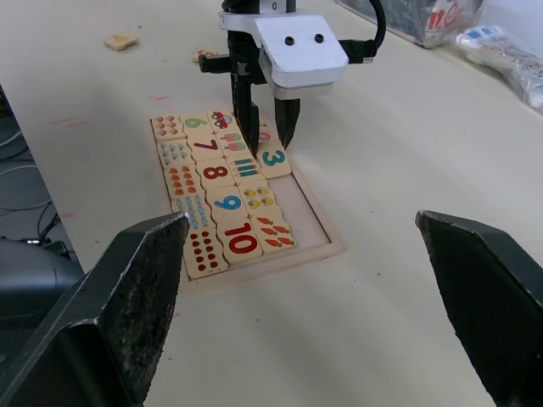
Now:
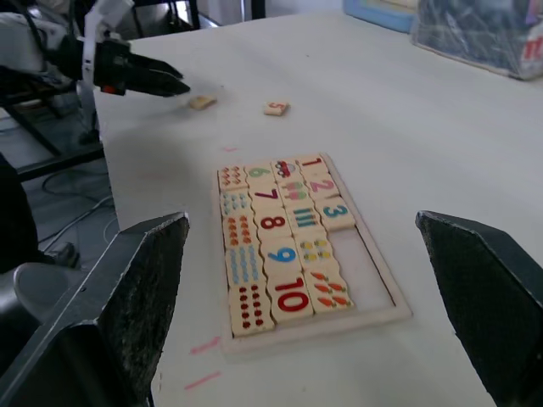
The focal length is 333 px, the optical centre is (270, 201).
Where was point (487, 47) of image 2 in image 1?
[399, 14]
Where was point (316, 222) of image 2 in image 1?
[257, 172]
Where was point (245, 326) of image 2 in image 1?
[201, 269]
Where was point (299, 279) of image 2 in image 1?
[246, 224]
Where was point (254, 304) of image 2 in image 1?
[207, 249]
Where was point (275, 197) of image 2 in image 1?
[215, 147]
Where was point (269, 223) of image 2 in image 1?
[212, 173]
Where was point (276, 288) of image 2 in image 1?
[226, 233]
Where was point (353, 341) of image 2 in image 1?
[298, 274]
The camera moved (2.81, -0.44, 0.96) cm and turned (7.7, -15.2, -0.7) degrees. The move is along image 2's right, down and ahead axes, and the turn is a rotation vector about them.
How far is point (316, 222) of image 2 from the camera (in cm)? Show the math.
Match in image 1: (257, 172)
Lens distortion: small
Without the rotation = (257, 172) rotated by (-7.7, 15.2, 0.7) degrees = (347, 217)
Disparity in x = 347 − 316 = 31 px
Pixels from centre = 347 − 270 = 77 px
Depth = (focal length × move right − pixels from centre × move ahead) ÷ disparity = (333 × 2.81 − 77 × 0.96) ÷ 31 = (935.73 − 73.92) ÷ 31 = 861.81 ÷ 31 = 27.8 cm
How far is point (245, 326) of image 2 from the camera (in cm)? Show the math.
Match in image 1: (201, 269)
Lens distortion: small
Without the rotation = (201, 269) rotated by (-7.7, 15.2, 0.7) degrees = (288, 315)
Disparity in x = 288 − 245 = 43 px
Pixels from centre = 288 − 270 = 18 px
Depth = (focal length × move right − pixels from centre × move ahead) ÷ disparity = (333 × 2.81 − 18 × 0.96) ÷ 43 = (935.73 − 17.28) ÷ 43 = 918.45 ÷ 43 = 21.4 cm
